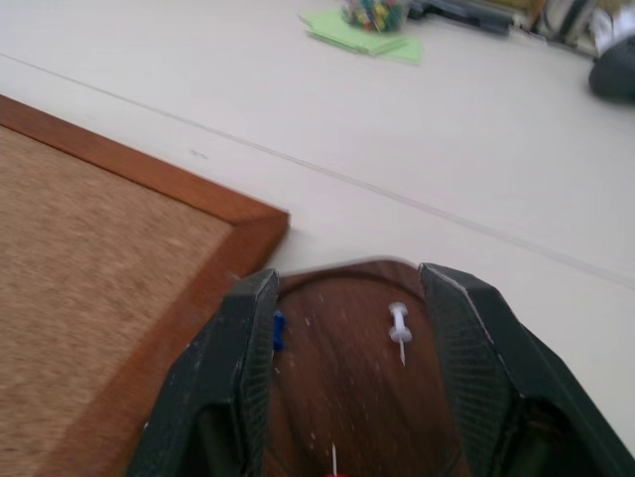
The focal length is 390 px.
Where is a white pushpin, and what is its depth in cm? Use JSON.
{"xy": [399, 325], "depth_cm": 16.8}
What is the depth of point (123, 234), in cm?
18.1
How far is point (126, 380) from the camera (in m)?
0.137
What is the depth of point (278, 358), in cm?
16.1
